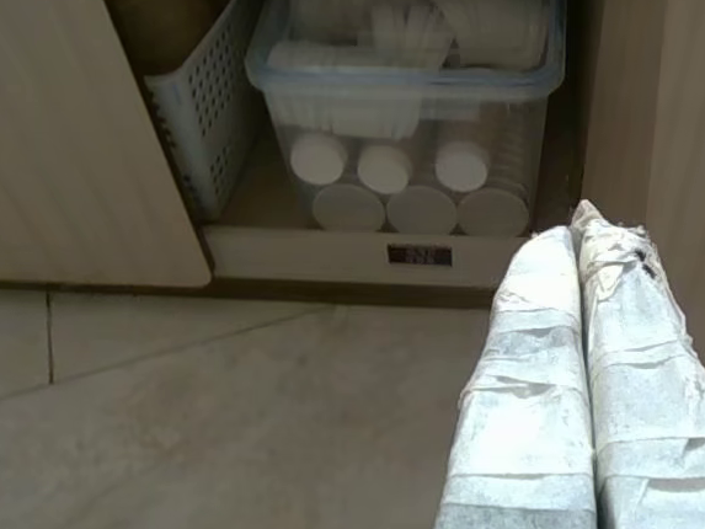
Is the surface at column 267, row 299 nearer to the point the photo was taken from than the surface at column 219, row 513? Return a boolean.
false
Depth to the surface at column 433, row 384, please. Measure in cm. Number only.
88.3
What is the Euclidean distance between the surface at column 219, row 513 and the surface at column 118, row 196? Measure in cm. Number only.
33.3
Please report the distance between the lens and the surface at column 420, row 395. Measure in cm. Number only.
87.6
Can you tell how far the surface at column 294, row 105 is from the camera? Measure in cm. Number only.
79.3
